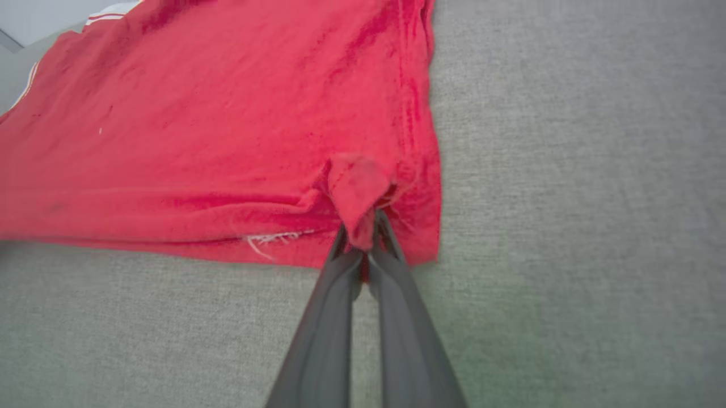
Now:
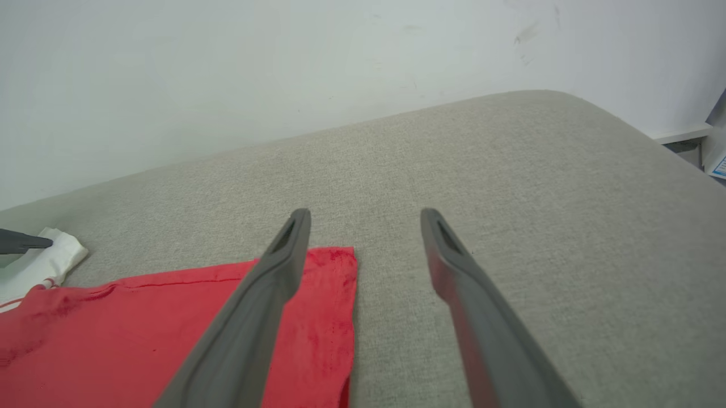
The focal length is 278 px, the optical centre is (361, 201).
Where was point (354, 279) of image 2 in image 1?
[430, 27]
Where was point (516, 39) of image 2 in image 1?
out of view
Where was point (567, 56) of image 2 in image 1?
out of view
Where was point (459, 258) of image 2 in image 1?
on the gripper
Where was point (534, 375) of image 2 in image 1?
on the gripper
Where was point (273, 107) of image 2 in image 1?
out of view
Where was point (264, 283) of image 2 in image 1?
on the gripper
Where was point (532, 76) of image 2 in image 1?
out of view
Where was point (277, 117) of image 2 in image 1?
out of view
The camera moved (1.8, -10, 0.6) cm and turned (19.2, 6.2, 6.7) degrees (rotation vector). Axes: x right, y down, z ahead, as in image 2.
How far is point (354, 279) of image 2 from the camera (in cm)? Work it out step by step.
Match in image 1: (430, 27)
Lens distortion: small
Corrected for the turn = (430, 27) rotated by (-19.2, -6.2, -6.7) degrees = (379, 135)
Disparity in y = 135 − 279 = -144 px
Pixels from centre = 135 − 201 = -66 px
Depth = (focal length × move down − pixels from centre × move ahead) ÷ disparity = (278 × (-10) − (-66) × 0.6) ÷ (-144) = (-2780 − (-39.6)) ÷ (-144) = -2740.4 ÷ (-144) = 19.0 cm
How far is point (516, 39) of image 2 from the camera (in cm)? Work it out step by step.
Match in image 1: out of view, so can't triangulate
Depth by eye ≈ 48.6 cm
